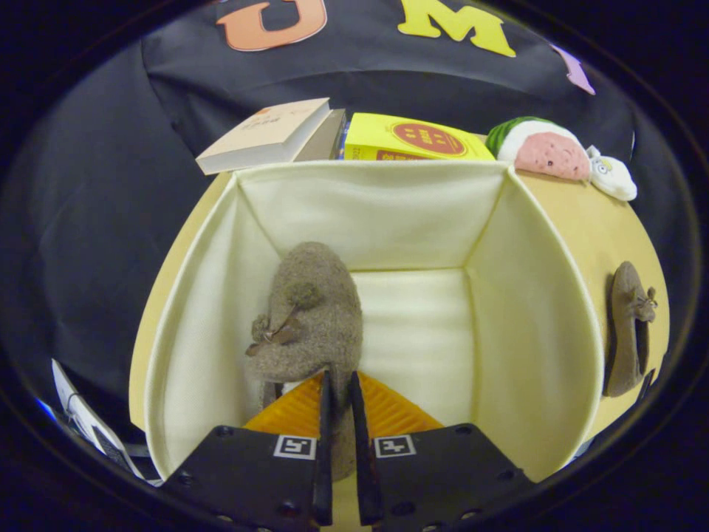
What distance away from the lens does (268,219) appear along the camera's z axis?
0.173 metres

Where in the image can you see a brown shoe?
(628,332)

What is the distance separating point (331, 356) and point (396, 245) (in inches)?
4.71

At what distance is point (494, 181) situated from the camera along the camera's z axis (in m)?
0.131

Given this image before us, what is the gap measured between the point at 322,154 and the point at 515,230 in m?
0.274

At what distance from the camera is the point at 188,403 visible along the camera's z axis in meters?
0.079

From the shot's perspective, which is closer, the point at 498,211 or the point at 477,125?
the point at 498,211

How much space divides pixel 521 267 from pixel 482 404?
138 millimetres

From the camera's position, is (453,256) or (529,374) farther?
(453,256)

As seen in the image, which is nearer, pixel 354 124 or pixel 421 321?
pixel 421 321

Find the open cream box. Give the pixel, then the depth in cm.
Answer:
[377,199], 15.5 cm

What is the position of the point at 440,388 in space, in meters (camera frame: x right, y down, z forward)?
(0.078, 0.125, 0.176)

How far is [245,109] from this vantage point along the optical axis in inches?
20.32

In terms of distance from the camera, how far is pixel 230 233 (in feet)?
0.468

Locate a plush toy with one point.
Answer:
(555, 151)

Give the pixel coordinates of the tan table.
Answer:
(606, 222)

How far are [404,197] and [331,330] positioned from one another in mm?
110

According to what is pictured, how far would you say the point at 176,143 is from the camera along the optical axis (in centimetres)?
52.2

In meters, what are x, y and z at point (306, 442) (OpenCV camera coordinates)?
(-0.016, 0.070, 0.058)

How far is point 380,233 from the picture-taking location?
190 millimetres

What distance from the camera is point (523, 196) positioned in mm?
111
